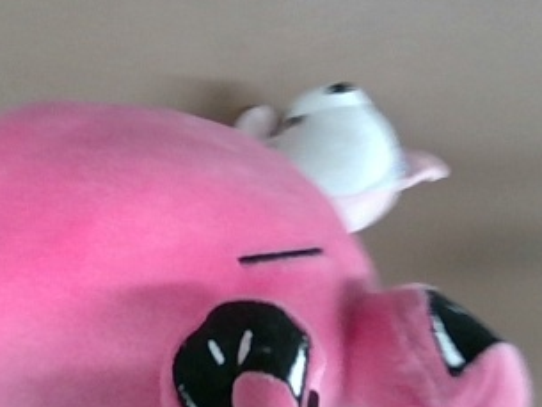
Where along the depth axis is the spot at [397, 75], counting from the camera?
~65.3 cm.
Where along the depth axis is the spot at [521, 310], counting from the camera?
~80.7 cm.
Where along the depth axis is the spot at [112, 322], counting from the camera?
~17.7 cm.
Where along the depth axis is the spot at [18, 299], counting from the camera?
~17.5 cm.
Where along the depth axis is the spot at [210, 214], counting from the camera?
~18.8 cm.
